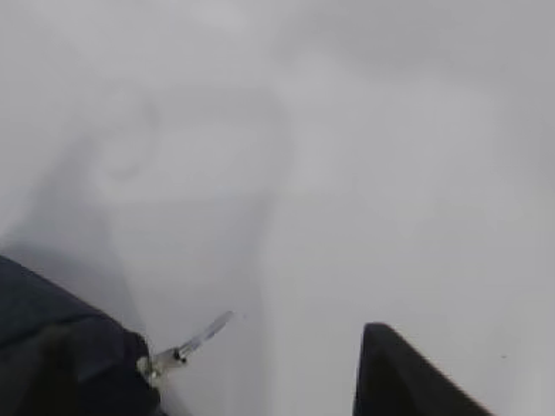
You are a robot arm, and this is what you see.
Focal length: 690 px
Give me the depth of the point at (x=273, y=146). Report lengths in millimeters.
264 millimeters.
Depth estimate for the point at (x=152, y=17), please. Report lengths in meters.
0.273 meters.
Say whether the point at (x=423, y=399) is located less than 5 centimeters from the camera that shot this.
No.
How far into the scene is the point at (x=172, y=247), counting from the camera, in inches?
10.2 inches.
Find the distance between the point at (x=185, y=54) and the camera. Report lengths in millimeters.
270 millimeters.
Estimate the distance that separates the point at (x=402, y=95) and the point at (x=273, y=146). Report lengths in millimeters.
51 millimeters.
